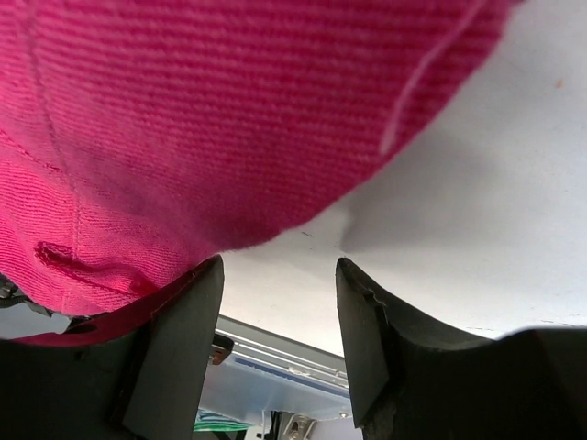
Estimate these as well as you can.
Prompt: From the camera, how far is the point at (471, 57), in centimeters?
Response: Roughly 6.0 cm

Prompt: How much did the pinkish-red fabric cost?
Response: I can't tell the fabric's price from the photo.

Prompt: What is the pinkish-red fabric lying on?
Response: A white surface.

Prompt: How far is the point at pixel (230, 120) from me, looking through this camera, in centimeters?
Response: Roughly 7.0 cm

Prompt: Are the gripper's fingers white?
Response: No, they're black.

